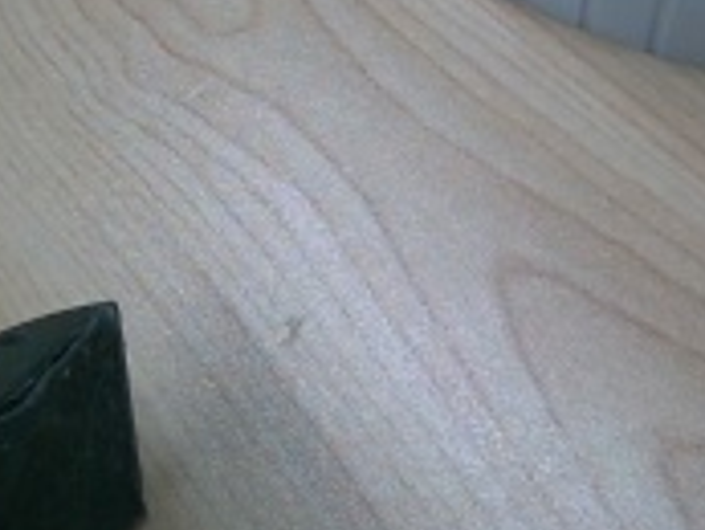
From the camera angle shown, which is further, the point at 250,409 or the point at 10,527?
the point at 250,409

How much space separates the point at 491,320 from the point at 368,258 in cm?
1.7

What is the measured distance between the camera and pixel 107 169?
0.398 ft

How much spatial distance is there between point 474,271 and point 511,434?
21 millimetres

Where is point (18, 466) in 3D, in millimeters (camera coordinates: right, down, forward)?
(-24, 15, 68)

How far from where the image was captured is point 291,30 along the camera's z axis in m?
0.13

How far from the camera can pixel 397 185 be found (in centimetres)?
11.5

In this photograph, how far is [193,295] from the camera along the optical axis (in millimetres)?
111

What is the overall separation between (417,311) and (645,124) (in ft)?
0.13

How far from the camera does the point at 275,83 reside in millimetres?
125

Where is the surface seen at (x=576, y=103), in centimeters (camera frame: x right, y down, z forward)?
(3.0, -2.2, 11.7)

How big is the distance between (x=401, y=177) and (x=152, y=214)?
0.03m

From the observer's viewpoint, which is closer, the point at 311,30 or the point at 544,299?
the point at 544,299

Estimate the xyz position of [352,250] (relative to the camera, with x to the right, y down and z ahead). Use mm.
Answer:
(0, -2, 111)

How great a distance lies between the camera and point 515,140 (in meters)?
0.12

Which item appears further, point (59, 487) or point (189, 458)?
point (189, 458)

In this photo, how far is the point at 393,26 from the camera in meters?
0.13

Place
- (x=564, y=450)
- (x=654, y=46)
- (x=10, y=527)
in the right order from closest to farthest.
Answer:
(x=10, y=527), (x=564, y=450), (x=654, y=46)

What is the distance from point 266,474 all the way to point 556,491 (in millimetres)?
32

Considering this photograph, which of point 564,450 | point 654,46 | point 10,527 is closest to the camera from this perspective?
point 10,527

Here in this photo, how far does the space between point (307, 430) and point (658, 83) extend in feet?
0.22

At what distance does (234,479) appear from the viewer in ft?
0.33

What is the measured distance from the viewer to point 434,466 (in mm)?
97
